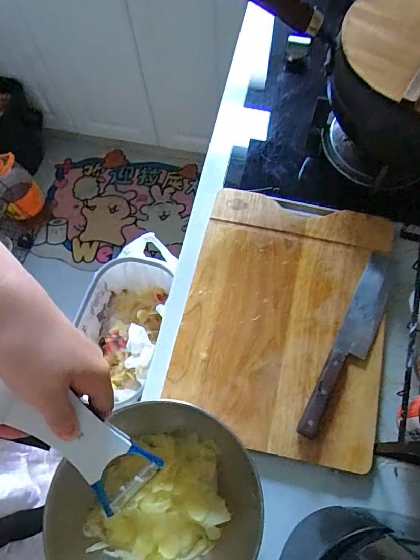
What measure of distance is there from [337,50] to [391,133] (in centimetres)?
13.1

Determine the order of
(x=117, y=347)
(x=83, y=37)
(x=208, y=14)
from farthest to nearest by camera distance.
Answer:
(x=83, y=37)
(x=208, y=14)
(x=117, y=347)

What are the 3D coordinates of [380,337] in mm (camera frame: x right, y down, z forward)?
(239, 85, 504)

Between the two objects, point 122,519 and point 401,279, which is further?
point 401,279

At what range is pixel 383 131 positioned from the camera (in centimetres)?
53.9

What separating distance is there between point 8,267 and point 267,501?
387mm

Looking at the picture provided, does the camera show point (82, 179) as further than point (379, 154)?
Yes

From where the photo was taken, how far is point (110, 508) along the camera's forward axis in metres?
0.29

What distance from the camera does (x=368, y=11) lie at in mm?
539

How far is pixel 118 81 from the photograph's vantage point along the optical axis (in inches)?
58.60

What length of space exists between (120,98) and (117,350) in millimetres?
1186

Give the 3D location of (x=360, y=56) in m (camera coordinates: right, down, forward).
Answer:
(0.196, -0.280, 0.515)

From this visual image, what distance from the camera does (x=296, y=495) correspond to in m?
0.44

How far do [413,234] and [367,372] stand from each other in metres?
0.25

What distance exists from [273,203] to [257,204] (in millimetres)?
26

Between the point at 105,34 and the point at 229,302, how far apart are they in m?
1.20

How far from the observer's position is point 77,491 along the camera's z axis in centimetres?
46.3

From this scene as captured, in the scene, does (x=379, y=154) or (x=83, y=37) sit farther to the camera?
(x=83, y=37)

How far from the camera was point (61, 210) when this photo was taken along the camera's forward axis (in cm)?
163.7

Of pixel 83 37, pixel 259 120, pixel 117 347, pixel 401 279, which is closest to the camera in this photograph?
pixel 401 279

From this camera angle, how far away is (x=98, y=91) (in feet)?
5.05

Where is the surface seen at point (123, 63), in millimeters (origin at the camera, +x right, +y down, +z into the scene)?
(-289, -723, 1428)

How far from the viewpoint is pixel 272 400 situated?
0.47 m
